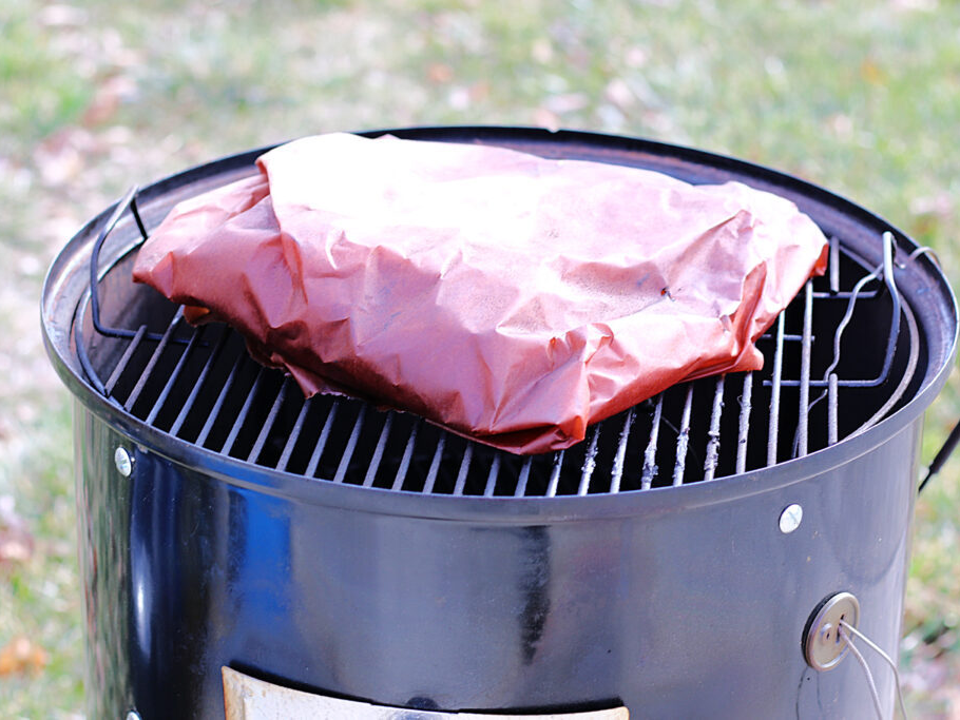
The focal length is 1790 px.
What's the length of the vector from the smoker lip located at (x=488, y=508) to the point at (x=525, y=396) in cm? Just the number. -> 7.0
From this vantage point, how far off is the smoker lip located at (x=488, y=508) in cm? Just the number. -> 82.6
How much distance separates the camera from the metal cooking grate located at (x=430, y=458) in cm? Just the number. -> 108.6
